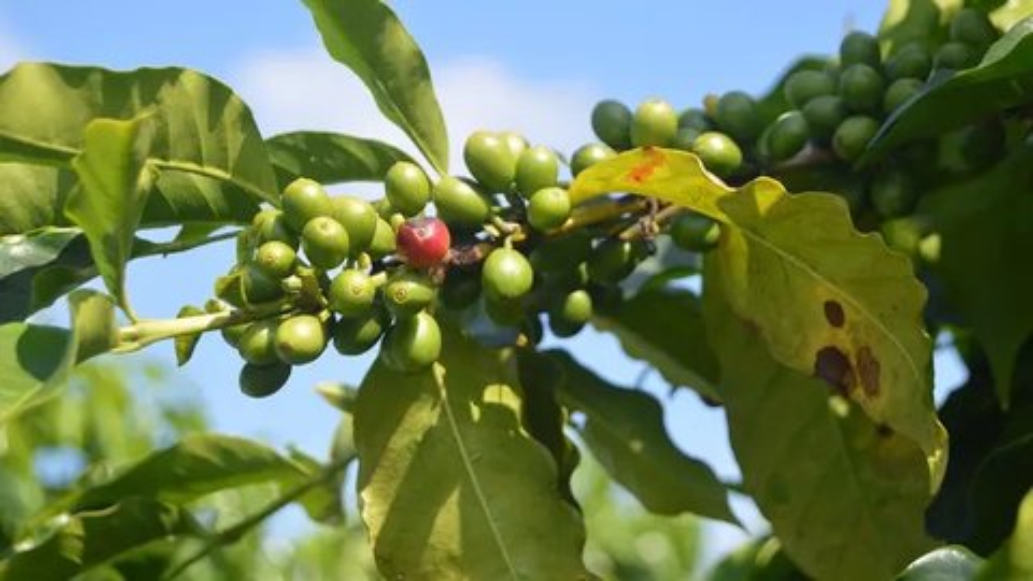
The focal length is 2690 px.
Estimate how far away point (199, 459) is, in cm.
74.9
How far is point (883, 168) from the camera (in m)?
0.70
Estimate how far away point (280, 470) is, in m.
0.78
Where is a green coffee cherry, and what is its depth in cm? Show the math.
Location: (412, 343)
Endpoints: (384, 362), (435, 323)
Apparent size = √((435 − 384)² + (362 − 323)²) = 64 px
Real size ≈ 1.5 cm
Depth = focal length × real size / apparent size = 2690 × 1.5 / 64 = 63.0 cm
